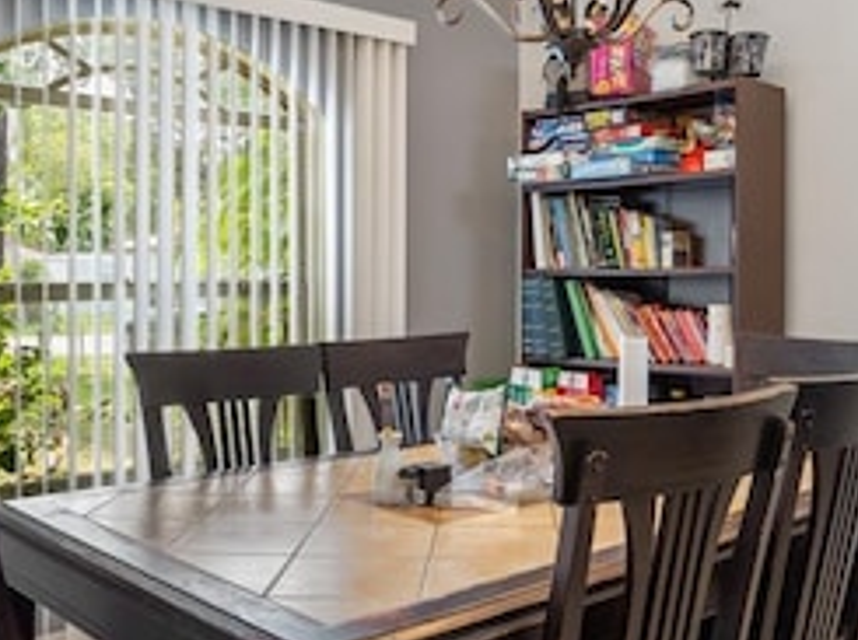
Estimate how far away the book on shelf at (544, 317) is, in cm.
392.6
